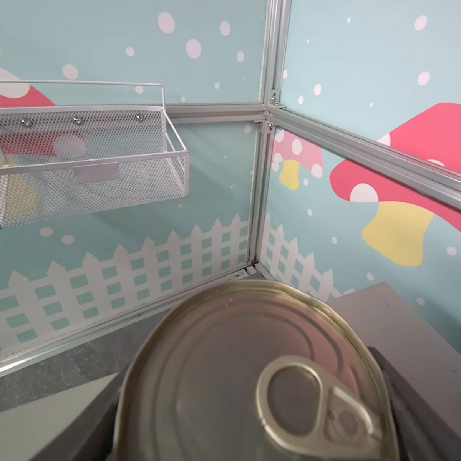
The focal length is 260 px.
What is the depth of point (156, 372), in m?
0.07
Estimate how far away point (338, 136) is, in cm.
44.2
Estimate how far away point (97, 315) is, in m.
0.64
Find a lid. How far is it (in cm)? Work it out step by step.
Pixel: (254, 378)
Opposite edges: (128, 370), (380, 370)
Apparent size = 380 − 128 = 252 px
True size ≈ 7.4 cm
Distance from the camera = focal length × true size / apparent size = 260 × 7.4 / 252 = 7.6 cm
